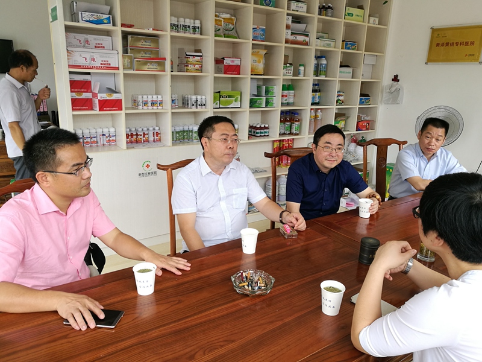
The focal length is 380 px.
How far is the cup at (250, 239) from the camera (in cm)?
157.2
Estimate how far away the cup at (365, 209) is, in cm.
202.6
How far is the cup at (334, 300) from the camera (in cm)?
118.4
